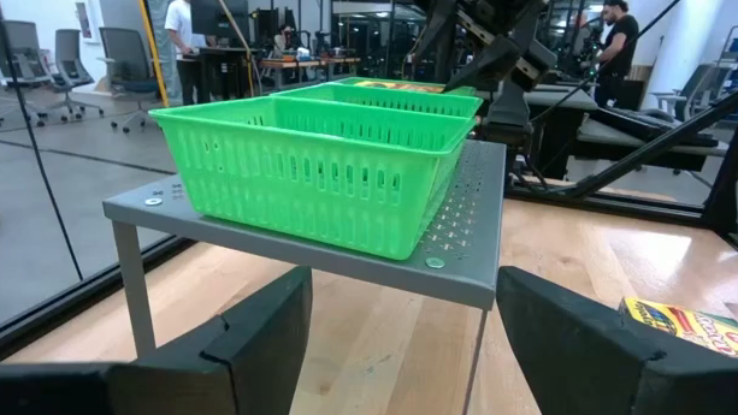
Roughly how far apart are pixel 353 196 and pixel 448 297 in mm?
65

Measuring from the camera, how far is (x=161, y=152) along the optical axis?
3825 millimetres

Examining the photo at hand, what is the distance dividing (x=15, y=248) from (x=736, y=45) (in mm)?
6089

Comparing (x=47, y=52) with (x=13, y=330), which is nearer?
(x=13, y=330)

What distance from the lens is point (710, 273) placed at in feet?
1.672

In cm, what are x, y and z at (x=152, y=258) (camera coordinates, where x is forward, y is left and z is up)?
(45.8, 25.6, -6.0)

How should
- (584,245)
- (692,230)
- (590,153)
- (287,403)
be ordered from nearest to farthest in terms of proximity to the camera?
(287,403), (584,245), (692,230), (590,153)

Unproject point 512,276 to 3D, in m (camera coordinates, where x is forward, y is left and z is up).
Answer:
(0.098, -0.036, -0.017)

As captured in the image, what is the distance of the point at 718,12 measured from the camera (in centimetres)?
378.3

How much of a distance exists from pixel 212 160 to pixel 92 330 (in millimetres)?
276

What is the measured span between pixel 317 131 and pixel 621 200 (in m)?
0.680

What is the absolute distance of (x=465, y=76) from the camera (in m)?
0.424

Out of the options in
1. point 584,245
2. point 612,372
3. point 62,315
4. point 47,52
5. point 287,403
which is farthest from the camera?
point 47,52

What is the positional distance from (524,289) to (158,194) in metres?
0.230

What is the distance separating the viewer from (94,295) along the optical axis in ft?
1.282

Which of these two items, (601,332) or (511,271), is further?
(511,271)

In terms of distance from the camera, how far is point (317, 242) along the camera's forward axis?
0.651ft

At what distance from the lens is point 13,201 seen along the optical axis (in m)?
2.587

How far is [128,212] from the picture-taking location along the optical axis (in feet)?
0.756

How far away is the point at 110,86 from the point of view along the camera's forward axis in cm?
482.4

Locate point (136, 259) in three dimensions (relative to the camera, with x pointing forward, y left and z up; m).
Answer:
(0.252, 0.151, -0.034)

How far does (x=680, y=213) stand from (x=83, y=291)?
884 millimetres

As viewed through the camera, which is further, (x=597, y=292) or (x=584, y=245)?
(x=584, y=245)
